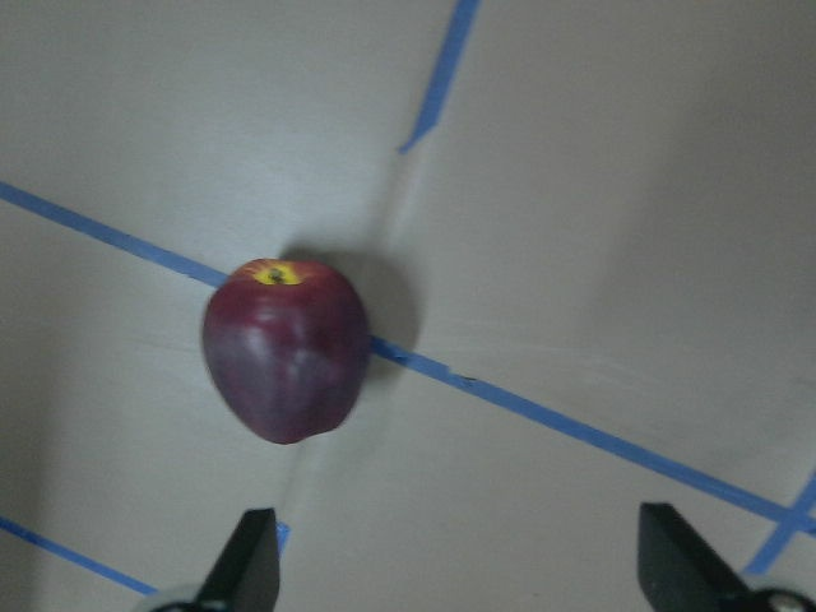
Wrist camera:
the apple at column 284, row 332 est. width: 7.6cm
the apple at column 284, row 332 distance from lens: 25.8cm
